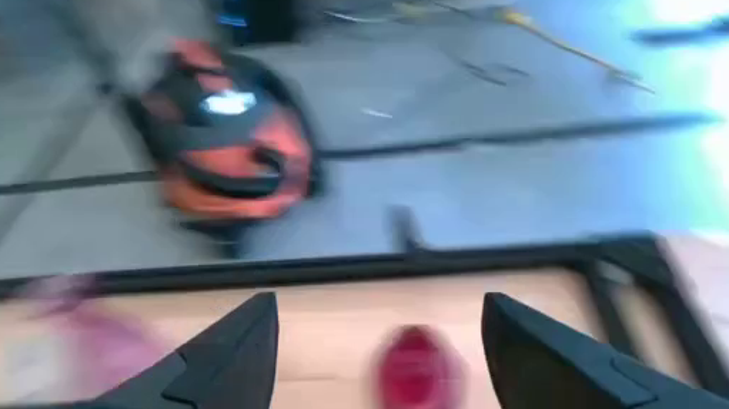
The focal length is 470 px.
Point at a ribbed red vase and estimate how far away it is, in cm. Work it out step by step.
Pixel: (418, 384)
Endpoints: (378, 394), (460, 394)
Apparent size = 460 − 378 = 82 px
Physical size ≈ 5.3 cm
Depth = focal length × physical size / apparent size = 470 × 5.3 / 82 = 30.4 cm
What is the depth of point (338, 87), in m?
2.285
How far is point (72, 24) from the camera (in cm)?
265.6
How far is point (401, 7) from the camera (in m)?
2.715
